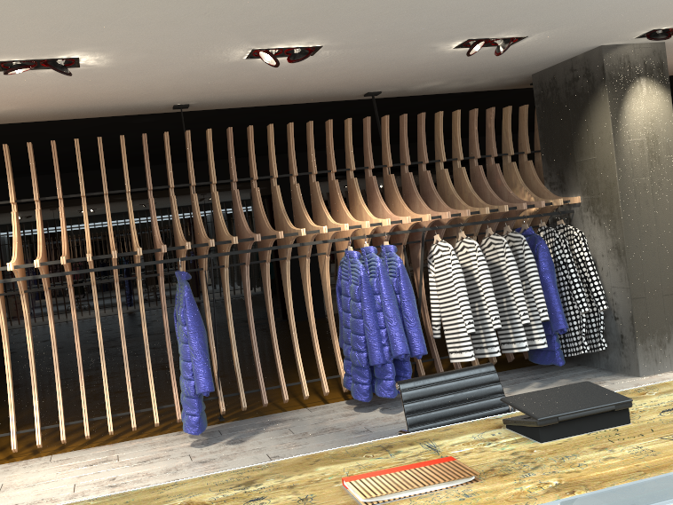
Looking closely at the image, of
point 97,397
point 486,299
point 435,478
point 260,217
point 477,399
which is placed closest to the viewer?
point 435,478

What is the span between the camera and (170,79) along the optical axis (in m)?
5.85

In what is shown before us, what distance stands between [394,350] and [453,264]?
0.88 meters

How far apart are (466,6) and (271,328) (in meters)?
3.43

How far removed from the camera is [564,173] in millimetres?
7228

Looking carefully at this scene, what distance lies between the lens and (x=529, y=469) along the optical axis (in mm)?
2355

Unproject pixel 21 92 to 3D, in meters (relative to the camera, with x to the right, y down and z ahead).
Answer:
(-2.29, -1.17, 5.72)

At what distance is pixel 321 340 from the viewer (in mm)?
11055

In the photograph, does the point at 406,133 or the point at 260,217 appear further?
the point at 406,133

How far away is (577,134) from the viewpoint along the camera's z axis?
695 cm

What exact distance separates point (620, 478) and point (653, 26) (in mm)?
4735

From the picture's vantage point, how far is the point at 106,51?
4841mm

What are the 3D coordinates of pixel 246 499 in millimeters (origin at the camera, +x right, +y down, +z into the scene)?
(-271, 743, 2396)

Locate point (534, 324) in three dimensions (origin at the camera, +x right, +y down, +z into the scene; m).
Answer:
(1.67, 0.61, 6.67)

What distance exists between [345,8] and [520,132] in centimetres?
377

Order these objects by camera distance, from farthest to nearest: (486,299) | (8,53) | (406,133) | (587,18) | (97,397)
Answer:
(97,397) → (406,133) → (486,299) → (587,18) → (8,53)

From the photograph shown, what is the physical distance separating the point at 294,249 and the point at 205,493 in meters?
11.2

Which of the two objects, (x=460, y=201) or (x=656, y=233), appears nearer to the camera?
(x=656, y=233)

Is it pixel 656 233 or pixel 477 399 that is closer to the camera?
pixel 477 399

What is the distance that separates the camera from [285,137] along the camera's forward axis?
11.2 m

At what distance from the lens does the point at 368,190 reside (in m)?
7.41

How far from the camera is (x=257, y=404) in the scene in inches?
290

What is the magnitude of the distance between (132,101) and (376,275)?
98.3 inches
